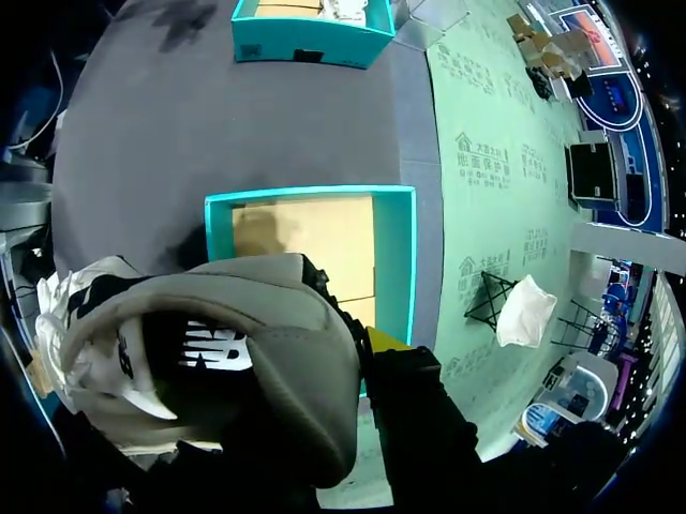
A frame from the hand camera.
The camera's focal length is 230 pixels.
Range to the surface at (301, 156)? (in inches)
16.0 inches
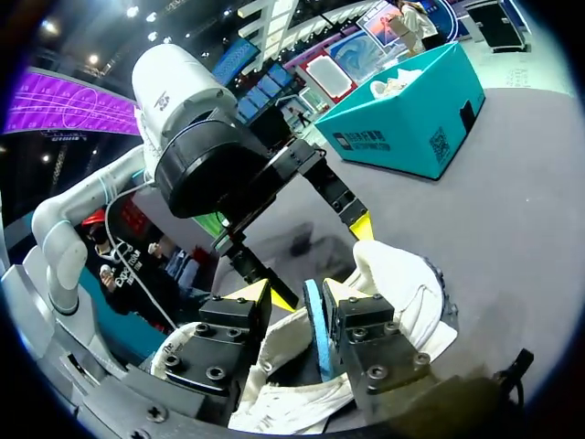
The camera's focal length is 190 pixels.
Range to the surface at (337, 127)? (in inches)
16.0 inches
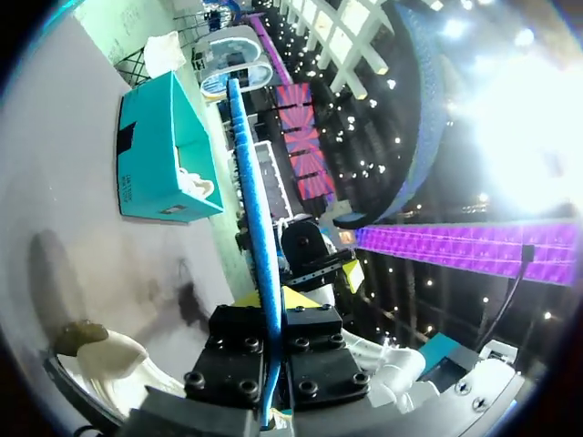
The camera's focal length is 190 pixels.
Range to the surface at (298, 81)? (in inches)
247.8 inches
